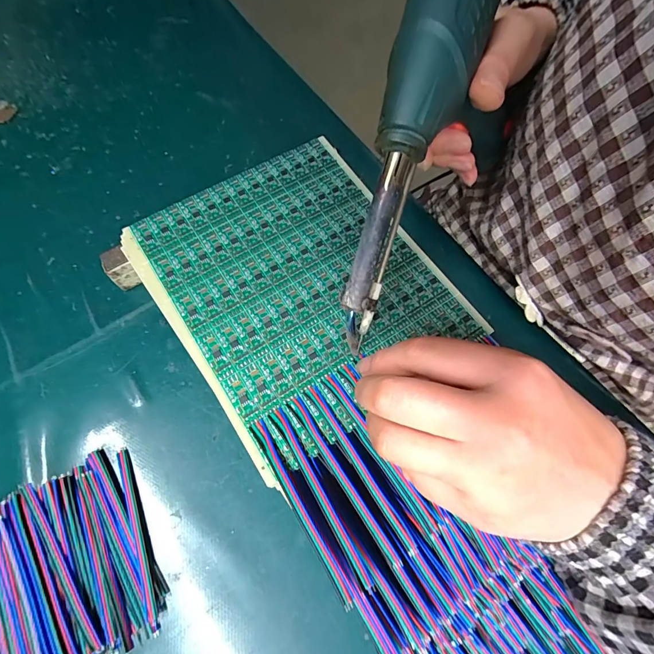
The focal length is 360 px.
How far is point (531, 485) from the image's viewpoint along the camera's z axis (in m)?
0.134

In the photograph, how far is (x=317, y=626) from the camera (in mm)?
197

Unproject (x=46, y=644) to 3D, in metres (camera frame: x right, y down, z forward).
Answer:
(-0.141, 0.159, 0.171)

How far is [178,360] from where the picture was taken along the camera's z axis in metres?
0.251

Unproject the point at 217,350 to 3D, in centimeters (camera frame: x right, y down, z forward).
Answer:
(-6.7, 1.4, 21.5)

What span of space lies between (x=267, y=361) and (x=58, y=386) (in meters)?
0.151

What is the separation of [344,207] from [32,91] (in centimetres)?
34.5

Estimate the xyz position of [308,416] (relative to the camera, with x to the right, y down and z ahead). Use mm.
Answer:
(-11, 51, 204)

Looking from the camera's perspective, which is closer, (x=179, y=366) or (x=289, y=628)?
(x=289, y=628)

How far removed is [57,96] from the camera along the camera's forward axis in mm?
346

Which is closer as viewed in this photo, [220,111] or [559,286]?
[559,286]

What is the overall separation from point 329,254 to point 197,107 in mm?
233

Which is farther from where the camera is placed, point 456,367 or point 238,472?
point 238,472

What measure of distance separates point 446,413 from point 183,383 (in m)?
0.179

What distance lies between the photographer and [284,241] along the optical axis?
0.812 feet

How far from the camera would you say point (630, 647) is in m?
0.151

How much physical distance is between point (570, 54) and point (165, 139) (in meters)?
0.312

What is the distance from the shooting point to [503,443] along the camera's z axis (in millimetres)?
133

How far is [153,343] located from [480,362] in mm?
216

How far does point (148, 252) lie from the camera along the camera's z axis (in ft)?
0.777

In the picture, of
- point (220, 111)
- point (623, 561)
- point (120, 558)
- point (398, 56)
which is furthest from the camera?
point (220, 111)

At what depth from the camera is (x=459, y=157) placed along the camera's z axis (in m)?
0.236

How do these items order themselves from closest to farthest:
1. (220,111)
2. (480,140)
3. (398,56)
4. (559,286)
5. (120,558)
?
(398,56) → (120,558) → (559,286) → (480,140) → (220,111)
